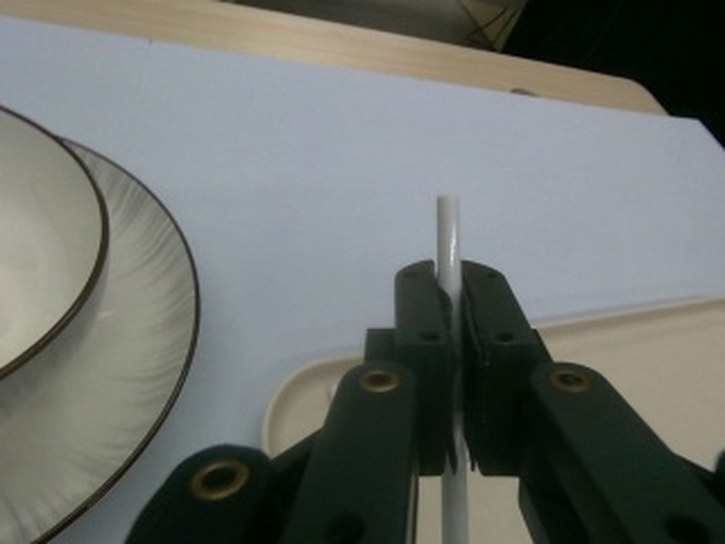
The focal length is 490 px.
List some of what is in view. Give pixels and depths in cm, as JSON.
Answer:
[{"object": "thin white stick", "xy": [447, 239], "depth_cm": 11.1}, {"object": "plate", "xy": [132, 341], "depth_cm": 19.7}, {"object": "beige tray", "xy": [653, 363], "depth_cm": 29.4}]

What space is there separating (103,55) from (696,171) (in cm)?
53.4

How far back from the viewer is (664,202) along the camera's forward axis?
423mm

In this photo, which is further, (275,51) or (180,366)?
(275,51)

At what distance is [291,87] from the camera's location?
13.19 inches

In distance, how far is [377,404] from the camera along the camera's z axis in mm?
66

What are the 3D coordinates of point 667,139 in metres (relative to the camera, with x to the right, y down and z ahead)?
(0.330, -0.144, 0.506)

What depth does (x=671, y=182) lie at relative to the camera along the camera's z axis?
0.451 meters

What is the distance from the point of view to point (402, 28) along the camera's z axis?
1880 mm

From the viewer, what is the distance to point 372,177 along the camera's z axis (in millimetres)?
311

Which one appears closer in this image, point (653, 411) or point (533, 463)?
point (533, 463)

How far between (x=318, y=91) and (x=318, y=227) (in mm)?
122

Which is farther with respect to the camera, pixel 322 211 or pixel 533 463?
pixel 322 211

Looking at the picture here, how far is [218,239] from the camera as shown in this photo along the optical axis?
0.248 m

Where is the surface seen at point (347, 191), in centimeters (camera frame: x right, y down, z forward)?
(-0.8, -4.8, 29.7)

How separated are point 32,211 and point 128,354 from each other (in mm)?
61

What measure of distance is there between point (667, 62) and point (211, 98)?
1.254 meters

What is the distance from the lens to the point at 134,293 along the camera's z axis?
0.207 metres
